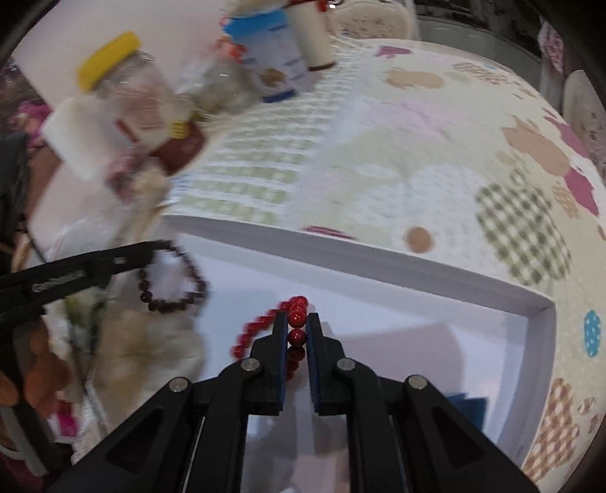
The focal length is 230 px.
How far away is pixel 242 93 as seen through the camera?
340mm

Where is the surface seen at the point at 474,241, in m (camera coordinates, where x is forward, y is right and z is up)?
(0.131, 0.133, 0.013)

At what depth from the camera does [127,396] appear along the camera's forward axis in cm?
13.1

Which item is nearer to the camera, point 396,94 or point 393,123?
point 393,123

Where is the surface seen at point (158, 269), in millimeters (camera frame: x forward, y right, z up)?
(217, -142, -11)

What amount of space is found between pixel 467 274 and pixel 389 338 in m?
0.059

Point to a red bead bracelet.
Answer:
(297, 322)

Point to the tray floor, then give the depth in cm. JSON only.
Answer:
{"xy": [378, 322], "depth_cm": 13.1}

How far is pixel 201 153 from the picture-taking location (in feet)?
1.067

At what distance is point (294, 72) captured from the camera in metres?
0.283

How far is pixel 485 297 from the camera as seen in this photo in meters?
0.103

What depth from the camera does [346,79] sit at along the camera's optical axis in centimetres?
30.5

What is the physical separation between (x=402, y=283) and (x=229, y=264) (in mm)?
134

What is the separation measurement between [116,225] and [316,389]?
33.1 centimetres

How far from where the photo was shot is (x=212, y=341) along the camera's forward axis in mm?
162

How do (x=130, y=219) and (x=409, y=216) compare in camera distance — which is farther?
(x=130, y=219)

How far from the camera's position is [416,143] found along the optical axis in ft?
0.622

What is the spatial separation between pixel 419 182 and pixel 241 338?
0.616 feet

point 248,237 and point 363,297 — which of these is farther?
point 248,237

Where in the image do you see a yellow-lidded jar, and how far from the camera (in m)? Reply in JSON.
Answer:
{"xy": [144, 106], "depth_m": 0.222}
